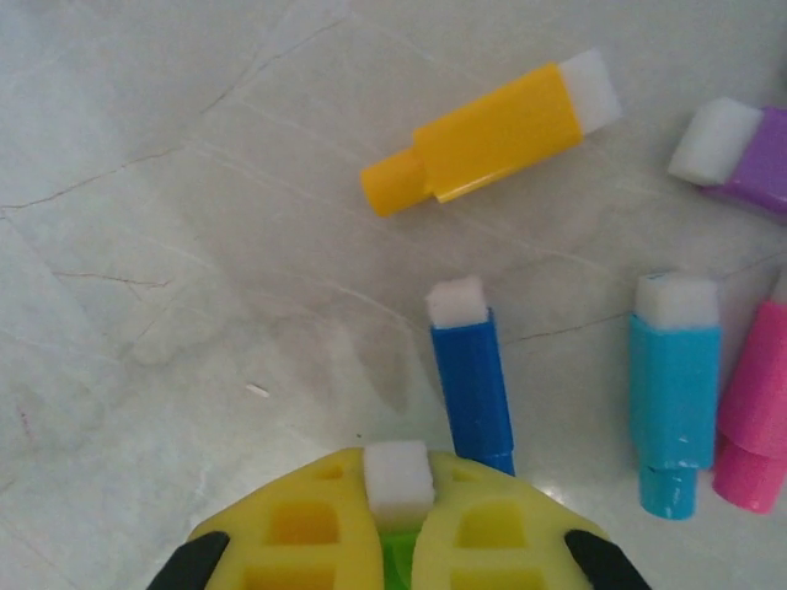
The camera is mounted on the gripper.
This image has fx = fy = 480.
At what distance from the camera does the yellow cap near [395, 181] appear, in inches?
It's roughly 3.2 in from the lens.
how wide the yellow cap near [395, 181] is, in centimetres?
Something like 1.1 cm.
